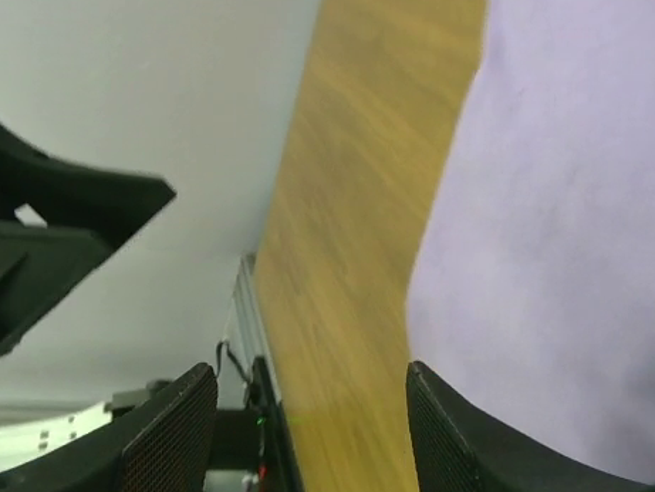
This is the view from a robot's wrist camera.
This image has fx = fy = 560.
### Gripper needs to go left or right to reach the lavender shirt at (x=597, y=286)?
A. right
B. left
A. right

### How far forward of the tool tip is the lavender shirt, along the tool axis?
A. 44 millimeters
B. 82 millimeters
A. 44 millimeters

